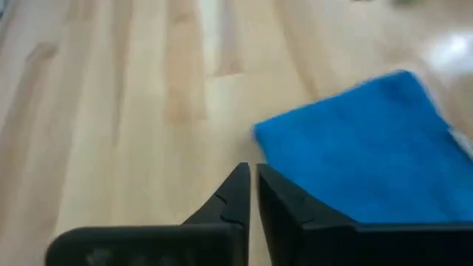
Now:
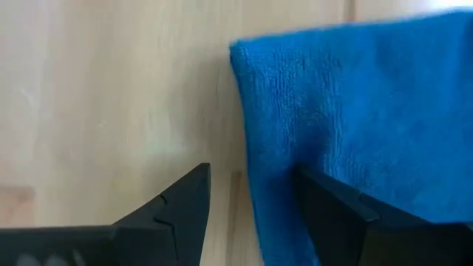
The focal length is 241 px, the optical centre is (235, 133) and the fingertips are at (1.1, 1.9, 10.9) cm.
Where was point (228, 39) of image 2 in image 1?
[247, 126]
